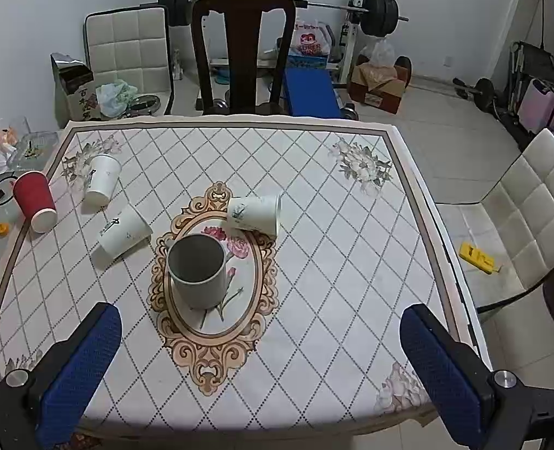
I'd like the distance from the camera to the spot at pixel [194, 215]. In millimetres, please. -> 614 millimetres, roughly.
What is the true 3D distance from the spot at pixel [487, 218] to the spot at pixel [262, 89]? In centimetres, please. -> Straight line: 153.6 centimetres.
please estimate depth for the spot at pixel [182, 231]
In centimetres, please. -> Looks like 59.0 centimetres.
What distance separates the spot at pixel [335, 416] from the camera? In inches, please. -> Around 16.5 inches.
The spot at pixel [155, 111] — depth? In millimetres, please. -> Its depth is about 1293 millimetres.
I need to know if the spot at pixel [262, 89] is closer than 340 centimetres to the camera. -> Yes
